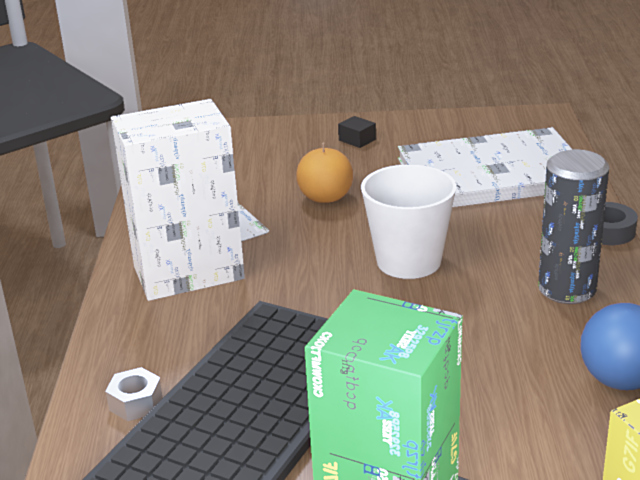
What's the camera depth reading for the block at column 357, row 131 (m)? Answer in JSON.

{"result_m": 1.28}

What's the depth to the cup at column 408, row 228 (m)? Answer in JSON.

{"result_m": 1.00}

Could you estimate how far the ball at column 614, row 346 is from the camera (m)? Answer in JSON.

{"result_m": 0.84}

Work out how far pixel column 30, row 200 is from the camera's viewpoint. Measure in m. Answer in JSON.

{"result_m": 2.55}

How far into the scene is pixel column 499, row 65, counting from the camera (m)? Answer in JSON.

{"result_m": 3.14}

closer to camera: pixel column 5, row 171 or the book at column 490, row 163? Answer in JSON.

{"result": "book at column 490, row 163"}

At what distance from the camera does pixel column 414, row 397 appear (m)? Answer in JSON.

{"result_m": 0.60}

